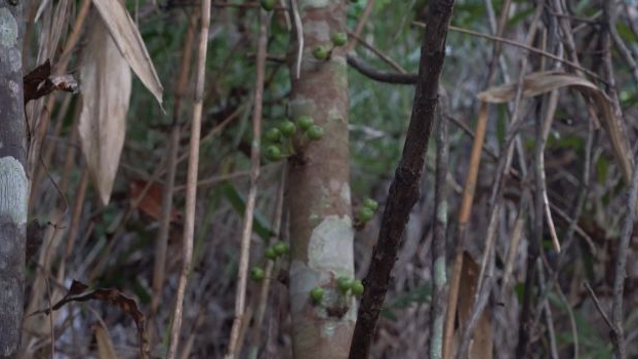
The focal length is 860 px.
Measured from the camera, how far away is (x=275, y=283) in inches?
49.9

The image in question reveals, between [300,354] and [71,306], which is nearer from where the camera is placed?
[300,354]

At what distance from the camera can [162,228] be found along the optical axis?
1485mm

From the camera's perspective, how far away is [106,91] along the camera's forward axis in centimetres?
114

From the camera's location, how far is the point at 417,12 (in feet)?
6.82

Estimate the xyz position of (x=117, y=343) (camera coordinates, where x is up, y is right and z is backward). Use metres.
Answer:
(-0.42, -0.52, -2.21)

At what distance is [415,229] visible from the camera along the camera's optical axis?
91.7 inches

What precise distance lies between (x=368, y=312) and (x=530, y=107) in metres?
0.77

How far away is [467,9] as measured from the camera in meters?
1.96

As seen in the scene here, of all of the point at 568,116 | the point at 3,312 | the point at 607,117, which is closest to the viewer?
the point at 3,312

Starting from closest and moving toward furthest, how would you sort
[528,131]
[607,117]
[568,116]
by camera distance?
[607,117] < [568,116] < [528,131]

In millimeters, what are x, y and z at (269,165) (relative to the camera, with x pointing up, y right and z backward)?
(30, -107, -1855)

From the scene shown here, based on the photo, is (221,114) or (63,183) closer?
(63,183)

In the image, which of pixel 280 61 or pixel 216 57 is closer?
pixel 280 61

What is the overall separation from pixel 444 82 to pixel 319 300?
1.58 metres

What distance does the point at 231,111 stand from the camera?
1950mm

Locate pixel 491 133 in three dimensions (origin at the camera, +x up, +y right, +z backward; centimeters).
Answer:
(13, 50, -247)

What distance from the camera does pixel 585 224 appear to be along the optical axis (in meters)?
1.94

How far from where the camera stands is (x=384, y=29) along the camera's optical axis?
2.32 m

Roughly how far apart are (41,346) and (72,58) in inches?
25.1

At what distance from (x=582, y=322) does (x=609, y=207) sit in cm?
52

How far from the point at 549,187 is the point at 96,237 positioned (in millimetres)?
1255

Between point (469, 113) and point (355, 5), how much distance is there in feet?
1.69
